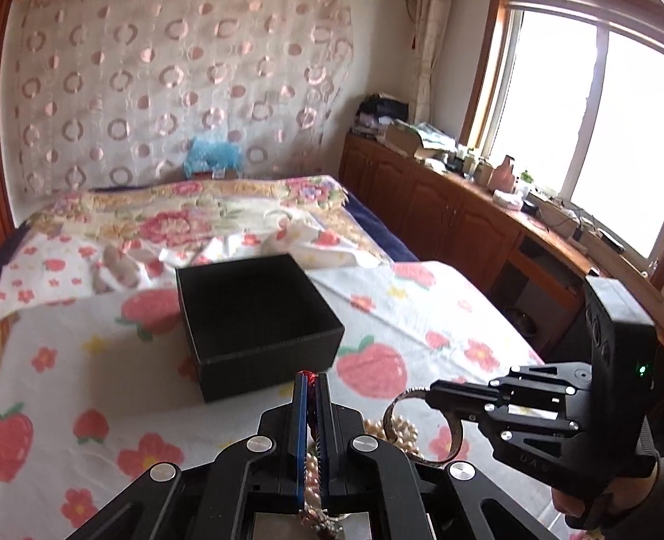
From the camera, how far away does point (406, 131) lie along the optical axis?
1.721 meters

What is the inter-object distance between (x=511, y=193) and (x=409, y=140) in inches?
26.30

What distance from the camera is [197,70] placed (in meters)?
1.497

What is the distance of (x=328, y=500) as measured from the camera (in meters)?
0.058

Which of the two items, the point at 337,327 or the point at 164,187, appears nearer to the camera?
the point at 337,327

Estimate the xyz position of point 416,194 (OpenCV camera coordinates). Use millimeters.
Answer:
(488, -443, 1719)

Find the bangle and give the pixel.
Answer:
[427,426]

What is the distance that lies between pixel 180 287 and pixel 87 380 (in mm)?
130

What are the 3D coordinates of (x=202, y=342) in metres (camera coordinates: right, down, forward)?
(-0.127, 0.069, 0.281)

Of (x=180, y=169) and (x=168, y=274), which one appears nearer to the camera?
(x=168, y=274)

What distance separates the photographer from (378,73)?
2.020 meters

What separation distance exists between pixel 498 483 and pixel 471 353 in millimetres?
174

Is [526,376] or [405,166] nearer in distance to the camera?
[526,376]

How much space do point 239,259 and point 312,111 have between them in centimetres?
199.2

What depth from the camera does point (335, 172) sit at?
2.368 meters

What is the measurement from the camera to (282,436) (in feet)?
0.263

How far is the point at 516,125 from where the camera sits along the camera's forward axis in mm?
1621

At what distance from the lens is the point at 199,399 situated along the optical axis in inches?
9.06
